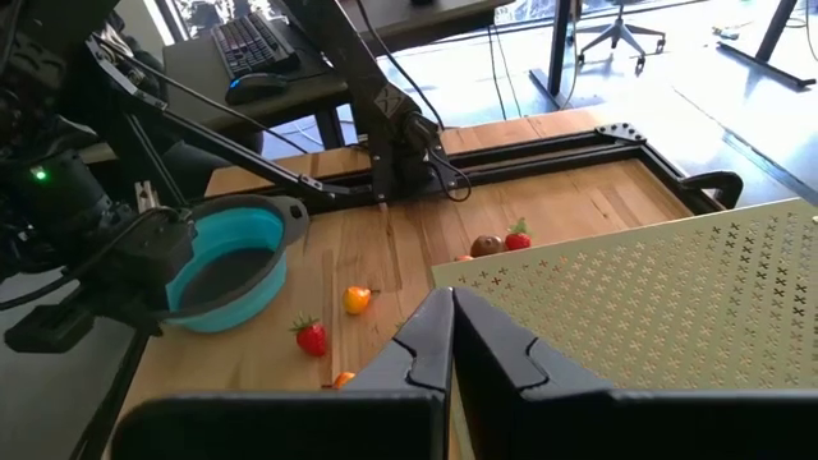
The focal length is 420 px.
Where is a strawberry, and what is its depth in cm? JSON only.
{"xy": [311, 334], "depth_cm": 44.9}
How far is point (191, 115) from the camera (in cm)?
71.4
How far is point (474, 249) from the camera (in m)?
0.53
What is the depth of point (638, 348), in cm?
25.8
